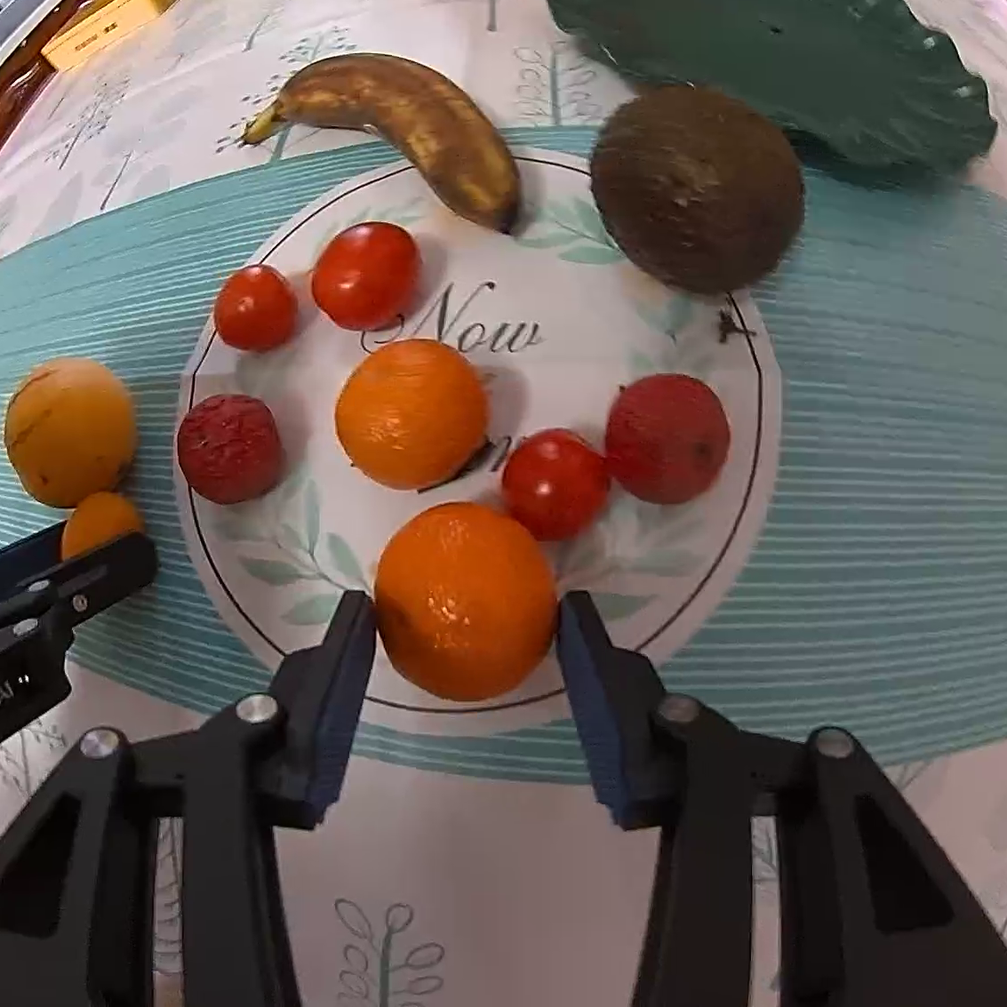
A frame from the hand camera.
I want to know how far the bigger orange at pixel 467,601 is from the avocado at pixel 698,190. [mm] 111
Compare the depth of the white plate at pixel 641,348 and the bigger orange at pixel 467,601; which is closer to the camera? bigger orange
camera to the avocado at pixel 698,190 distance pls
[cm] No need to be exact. 11
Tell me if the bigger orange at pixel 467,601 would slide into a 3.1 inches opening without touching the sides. yes
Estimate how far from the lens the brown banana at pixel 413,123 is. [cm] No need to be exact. 16
